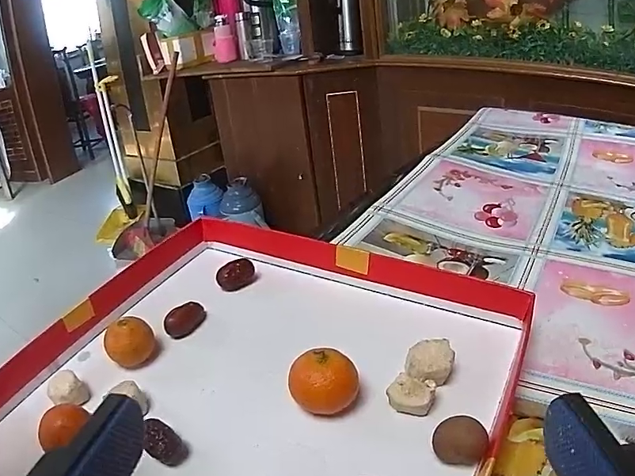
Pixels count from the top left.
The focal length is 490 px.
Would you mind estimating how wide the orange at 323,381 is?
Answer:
1.4 inches.
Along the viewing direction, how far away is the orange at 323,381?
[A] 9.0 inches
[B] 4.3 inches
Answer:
A
